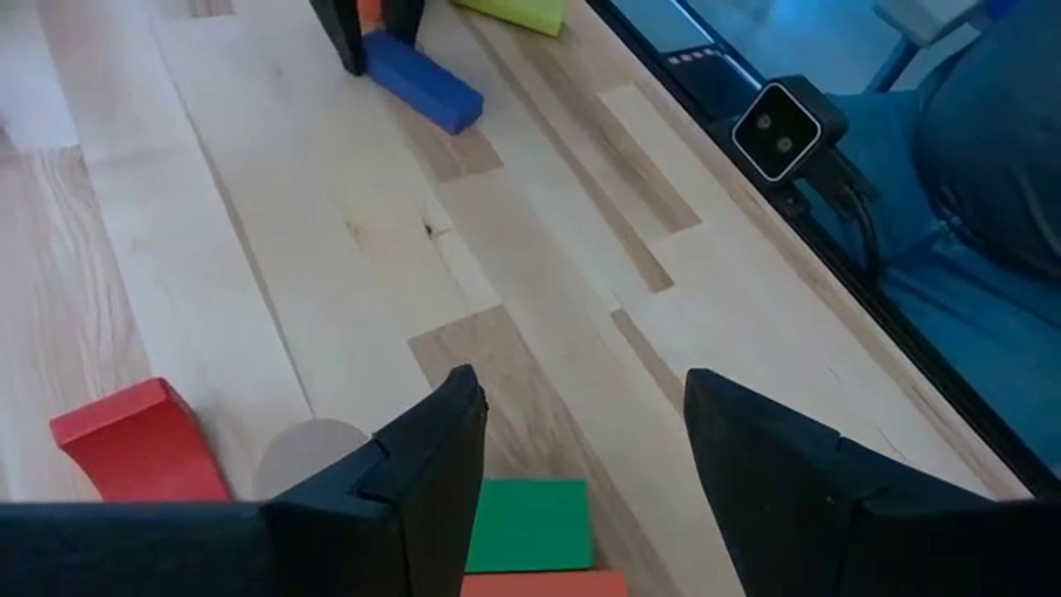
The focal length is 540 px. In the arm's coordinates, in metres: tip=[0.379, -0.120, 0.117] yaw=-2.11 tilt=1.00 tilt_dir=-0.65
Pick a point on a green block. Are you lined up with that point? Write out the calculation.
Green block: pixel (532, 538)
Spot straight below the gripper: (519, 520)
Error right in the picture ~ 0.005 m
Error up in the picture ~ -0.005 m
Picture right, in the arm's axes = (cos(yaw), sin(yaw)) = (cos(-2.11), sin(-2.11)) = (-0.513, -0.858)
Picture up, in the arm's axes = (-sin(yaw), cos(yaw)) = (0.858, -0.513)
Move = error right * picture right + error up * picture up = 0.005 * (-0.513, -0.858) + (-0.005) * (0.858, -0.513) = (-0.007, -0.002) m
New position = tip + move = (0.379, -0.120) + (-0.007, -0.002) = (0.372, -0.122) m
Distance to move = sqrt((-0.007)**2 + (-0.002)**2) = 0.007 m
Lined up (within 0.02 m)? 0.007 < 0.02, so yes
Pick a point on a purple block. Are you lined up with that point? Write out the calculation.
Purple block: pixel (440, 97)
Spot straight below the gripper: (519, 520)
Error right in the picture ~ -0.049 m
Error up in the picture ~ 0.209 m
Picture right, in the arm's axes = (cos(yaw), sin(yaw)) = (cos(-2.11), sin(-2.11)) = (-0.513, -0.858)
Picture up, in the arm's axes = (-sin(yaw), cos(yaw)) = (0.858, -0.513)
Move = error right * picture right + error up * picture up = -0.049 * (-0.513, -0.858) + 0.209 * (0.858, -0.513) = (0.204, -0.065) m
New position = tip + move = (0.379, -0.120) + (0.204, -0.065) = (0.583, -0.185) m
Distance to move = sqrt(0.204**2 + (-0.065)**2) = 0.214 m
Lined up (within 0.02 m)? 0.214 >= 0.02, so no
